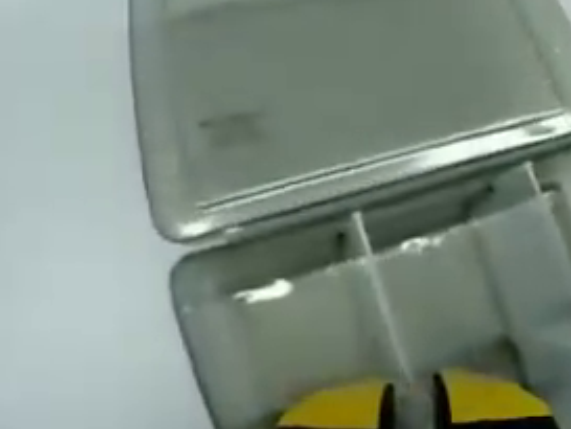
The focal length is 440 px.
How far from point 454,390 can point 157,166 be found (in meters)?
0.101

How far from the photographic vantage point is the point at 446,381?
0.305 feet

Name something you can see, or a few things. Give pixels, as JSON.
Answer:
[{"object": "thin clear divider", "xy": [377, 294]}, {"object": "wider clear partition", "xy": [538, 294]}]

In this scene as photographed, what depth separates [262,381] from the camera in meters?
0.118

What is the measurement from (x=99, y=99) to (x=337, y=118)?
11.1cm

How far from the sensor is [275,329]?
122mm

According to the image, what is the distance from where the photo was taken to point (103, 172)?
0.570 feet

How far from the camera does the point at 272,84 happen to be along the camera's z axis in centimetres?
14.5

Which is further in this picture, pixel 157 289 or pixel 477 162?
pixel 157 289

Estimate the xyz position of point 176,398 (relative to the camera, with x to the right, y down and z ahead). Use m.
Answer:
(-0.044, 0.068, 0.154)

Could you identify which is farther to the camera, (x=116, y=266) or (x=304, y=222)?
(x=116, y=266)

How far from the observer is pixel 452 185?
0.128m

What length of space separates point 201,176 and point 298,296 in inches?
1.83

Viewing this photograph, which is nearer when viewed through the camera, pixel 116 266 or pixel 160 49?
pixel 160 49

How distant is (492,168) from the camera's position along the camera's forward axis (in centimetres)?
12.7

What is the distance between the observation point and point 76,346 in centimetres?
15.9

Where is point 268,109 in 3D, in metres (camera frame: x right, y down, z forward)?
(-0.006, -0.034, 0.143)
